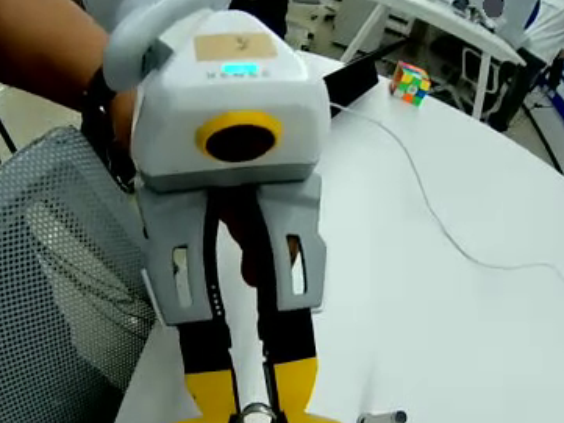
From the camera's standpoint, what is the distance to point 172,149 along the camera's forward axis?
4.15 inches

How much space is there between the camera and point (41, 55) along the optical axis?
0.176 meters

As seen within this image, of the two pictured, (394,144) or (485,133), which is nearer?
(394,144)

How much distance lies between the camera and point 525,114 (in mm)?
2823

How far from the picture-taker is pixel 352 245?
1.090ft

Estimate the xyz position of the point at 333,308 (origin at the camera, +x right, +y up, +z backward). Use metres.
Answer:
(0.047, -0.086, -0.285)

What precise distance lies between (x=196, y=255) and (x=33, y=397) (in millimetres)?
178

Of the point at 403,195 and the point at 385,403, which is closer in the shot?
the point at 385,403

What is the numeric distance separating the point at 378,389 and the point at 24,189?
1.005 ft

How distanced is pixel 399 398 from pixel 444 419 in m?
0.056

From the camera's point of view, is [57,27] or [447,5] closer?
[57,27]

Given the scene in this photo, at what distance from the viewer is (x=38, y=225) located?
0.550ft

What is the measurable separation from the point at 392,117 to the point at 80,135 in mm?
465

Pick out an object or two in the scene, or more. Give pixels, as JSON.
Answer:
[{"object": "mesh chair", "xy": [19, 339]}]

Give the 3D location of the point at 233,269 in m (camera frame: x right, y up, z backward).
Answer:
(-0.044, -0.052, -0.292)

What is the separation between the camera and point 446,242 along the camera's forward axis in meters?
0.362

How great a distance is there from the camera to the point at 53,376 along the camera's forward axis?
0.177 metres

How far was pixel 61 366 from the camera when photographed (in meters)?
0.186
